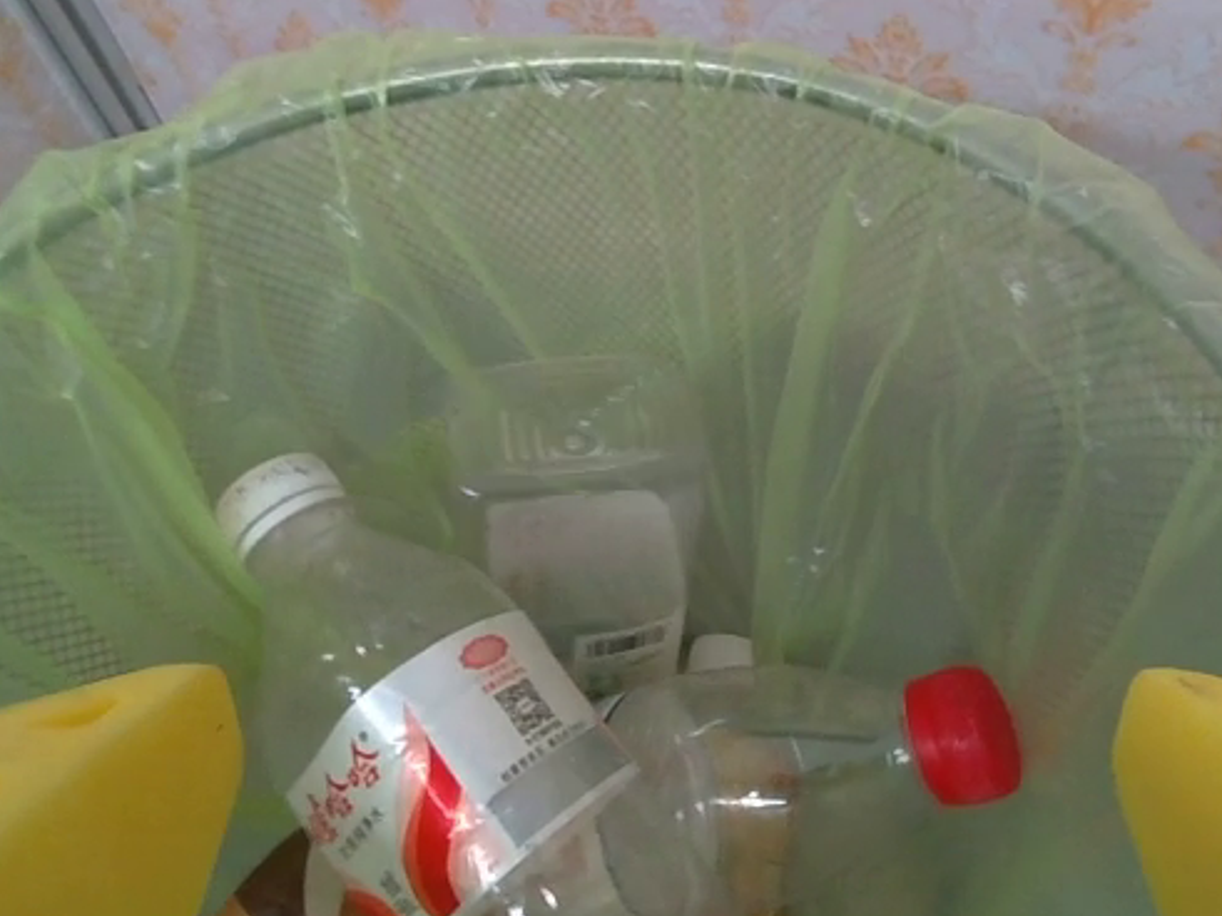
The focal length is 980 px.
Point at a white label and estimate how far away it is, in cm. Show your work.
Position in the image: (406, 785)
Edge pixels: (338, 871), (568, 677)
Apparent size = √((568 − 338)² + (871 − 677)²) = 301 px
Actual size ≈ 6.6 cm
Distance = focal length × actual size / apparent size = 980 × 6.6 / 301 = 21.5 cm
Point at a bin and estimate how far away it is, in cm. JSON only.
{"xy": [1016, 441], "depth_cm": 19.9}
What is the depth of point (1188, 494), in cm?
15.1
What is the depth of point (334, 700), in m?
0.218
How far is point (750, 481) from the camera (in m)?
0.280
